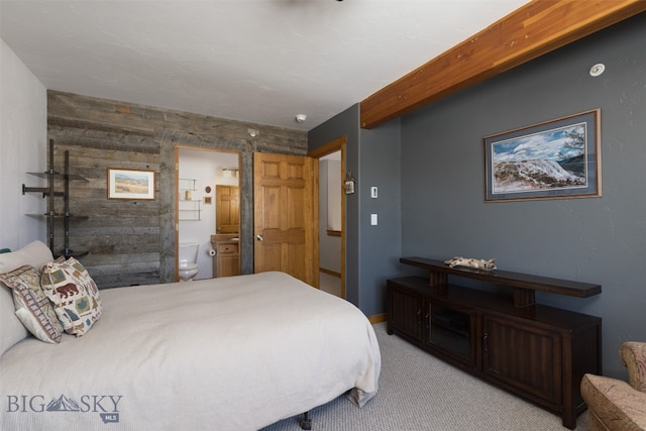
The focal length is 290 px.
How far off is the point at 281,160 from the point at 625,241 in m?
3.59

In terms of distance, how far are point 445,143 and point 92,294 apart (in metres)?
3.29

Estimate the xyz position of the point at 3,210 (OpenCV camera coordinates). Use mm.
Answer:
(-2383, -38, 2168)

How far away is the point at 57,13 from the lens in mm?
1898

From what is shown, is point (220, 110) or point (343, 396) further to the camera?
point (220, 110)

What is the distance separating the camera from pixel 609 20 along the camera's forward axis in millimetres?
1561

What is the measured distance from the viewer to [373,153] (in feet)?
11.6

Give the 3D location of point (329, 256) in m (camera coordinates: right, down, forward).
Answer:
(0.15, 0.92, 6.49)

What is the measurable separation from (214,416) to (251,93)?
9.40 feet

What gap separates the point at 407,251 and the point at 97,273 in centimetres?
359

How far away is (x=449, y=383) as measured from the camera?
226cm

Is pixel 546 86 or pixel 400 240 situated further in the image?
pixel 400 240

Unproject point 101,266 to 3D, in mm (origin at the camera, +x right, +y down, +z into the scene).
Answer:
(-2488, 578, 3264)

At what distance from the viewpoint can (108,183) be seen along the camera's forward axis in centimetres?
330

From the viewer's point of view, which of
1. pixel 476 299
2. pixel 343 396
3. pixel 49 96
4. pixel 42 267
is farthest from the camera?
pixel 49 96

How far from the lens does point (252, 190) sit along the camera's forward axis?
408 centimetres

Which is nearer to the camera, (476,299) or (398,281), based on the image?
(476,299)

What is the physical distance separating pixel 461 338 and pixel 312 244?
2419 mm

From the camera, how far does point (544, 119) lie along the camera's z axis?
2305 mm

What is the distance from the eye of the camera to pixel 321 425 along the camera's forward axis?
5.88 feet

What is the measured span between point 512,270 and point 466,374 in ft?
3.16

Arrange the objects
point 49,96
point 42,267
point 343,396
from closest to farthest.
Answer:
point 42,267 → point 343,396 → point 49,96

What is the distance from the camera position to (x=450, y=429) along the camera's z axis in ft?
5.77
